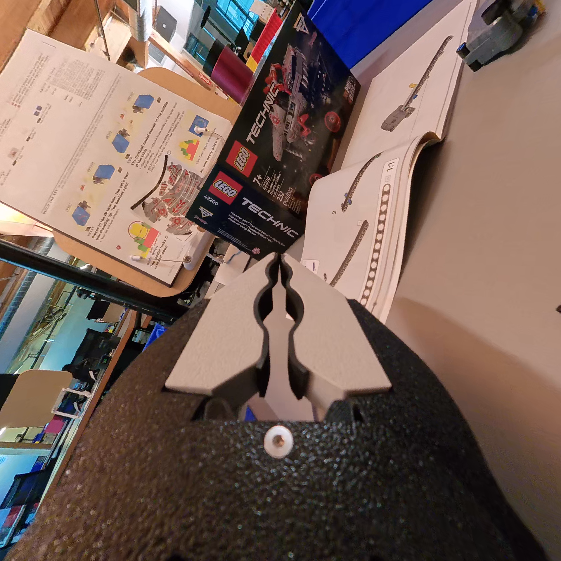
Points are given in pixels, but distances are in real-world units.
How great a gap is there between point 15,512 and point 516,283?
557.4cm

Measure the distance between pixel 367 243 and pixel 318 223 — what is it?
7.8cm

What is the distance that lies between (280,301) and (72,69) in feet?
1.70

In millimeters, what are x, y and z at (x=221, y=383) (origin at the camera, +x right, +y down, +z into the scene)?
(-16, 28, 65)

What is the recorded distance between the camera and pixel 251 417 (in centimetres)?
24.9

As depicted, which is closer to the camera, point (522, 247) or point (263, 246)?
point (522, 247)

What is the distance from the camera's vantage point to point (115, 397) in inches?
2.44

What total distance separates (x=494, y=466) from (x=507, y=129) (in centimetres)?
20.3

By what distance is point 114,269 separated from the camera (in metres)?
0.37

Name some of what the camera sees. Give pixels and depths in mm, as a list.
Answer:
- stand (91, 145): 378 mm
- Lego box (273, 151): 287 mm

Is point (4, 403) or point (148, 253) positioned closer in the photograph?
point (148, 253)

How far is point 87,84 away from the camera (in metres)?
0.39

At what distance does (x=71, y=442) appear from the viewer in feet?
4.55

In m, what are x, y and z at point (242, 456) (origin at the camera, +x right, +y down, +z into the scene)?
(-0.008, 0.036, 0.048)

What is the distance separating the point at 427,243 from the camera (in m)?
0.17

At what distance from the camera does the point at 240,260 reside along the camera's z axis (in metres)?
0.48

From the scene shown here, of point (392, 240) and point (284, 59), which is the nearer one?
point (392, 240)

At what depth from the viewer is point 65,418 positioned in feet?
15.02
